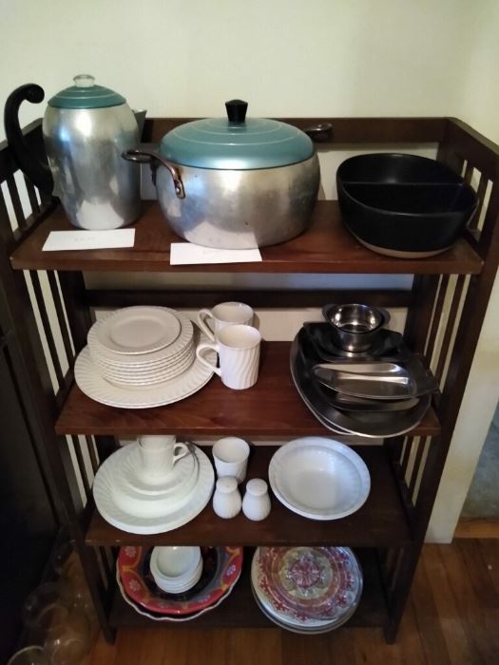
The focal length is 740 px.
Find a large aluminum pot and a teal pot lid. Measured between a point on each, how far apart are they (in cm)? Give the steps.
Large aluminum pot: at (236, 180), depth ≈ 116.1 cm
Teal pot lid: at (236, 142), depth ≈ 117.7 cm
Gap in the image plane ≈ 6.3 cm
Depth gap = 117.7 - 116.1 = 1.6 cm
Total distance = sqrt(gap in the image plane^2 + depth gap^2) = sqrt(6.3^2 + 1.6^2) = 6.5 cm
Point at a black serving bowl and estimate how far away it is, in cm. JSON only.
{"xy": [403, 203], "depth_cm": 134.6}
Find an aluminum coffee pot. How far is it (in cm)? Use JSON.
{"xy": [81, 152], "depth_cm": 121.2}
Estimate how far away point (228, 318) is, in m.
1.519
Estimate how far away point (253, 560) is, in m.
1.875
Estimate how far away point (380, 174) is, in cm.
142.1
